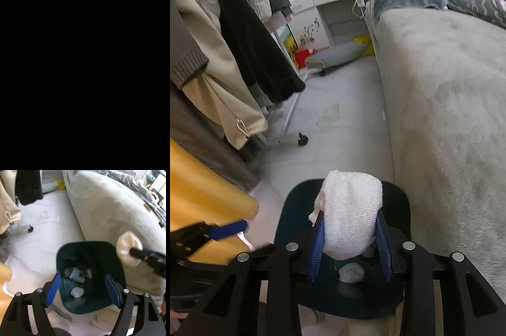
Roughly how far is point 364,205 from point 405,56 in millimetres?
273

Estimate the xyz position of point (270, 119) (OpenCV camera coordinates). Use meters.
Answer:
(-0.414, -0.294, 0.939)

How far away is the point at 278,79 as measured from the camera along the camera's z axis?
16.58 inches

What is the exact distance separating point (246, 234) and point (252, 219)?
0.079 m

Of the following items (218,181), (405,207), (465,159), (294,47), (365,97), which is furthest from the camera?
(294,47)

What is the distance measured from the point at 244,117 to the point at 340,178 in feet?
1.348

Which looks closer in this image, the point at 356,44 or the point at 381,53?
the point at 381,53

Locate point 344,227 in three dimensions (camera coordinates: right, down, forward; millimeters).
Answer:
(4, 37, 102)

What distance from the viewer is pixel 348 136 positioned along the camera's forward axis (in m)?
0.706

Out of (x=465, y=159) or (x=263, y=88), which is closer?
(x=465, y=159)

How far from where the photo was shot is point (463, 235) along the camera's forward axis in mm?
81

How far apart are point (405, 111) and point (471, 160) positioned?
15.1cm

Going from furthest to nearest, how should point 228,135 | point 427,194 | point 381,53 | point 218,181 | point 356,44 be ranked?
point 356,44 → point 381,53 → point 218,181 → point 228,135 → point 427,194

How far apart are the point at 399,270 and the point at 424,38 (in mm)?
352

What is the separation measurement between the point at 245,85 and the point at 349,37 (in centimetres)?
146.5

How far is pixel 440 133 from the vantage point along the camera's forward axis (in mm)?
127

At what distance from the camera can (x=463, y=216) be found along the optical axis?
86 millimetres

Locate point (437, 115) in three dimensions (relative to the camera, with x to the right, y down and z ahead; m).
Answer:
(0.095, -0.052, 0.136)

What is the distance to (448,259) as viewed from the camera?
0.058 metres

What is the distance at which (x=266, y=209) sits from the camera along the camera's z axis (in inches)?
25.62

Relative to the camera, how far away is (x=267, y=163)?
0.778 metres

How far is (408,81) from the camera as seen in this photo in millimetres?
210

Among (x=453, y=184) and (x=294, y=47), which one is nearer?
(x=453, y=184)
